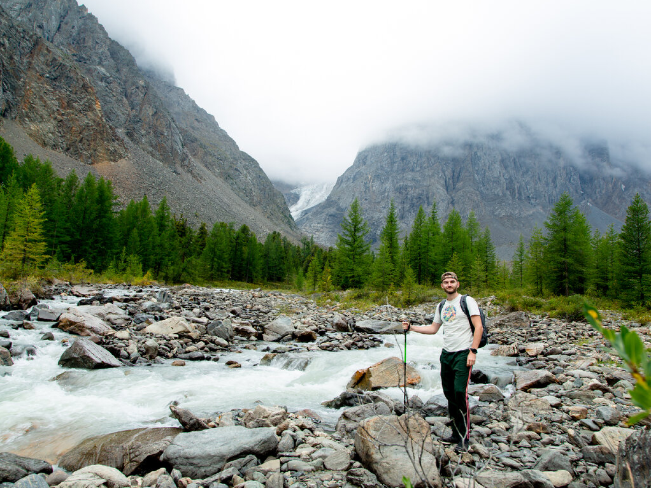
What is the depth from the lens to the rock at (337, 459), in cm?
492.2
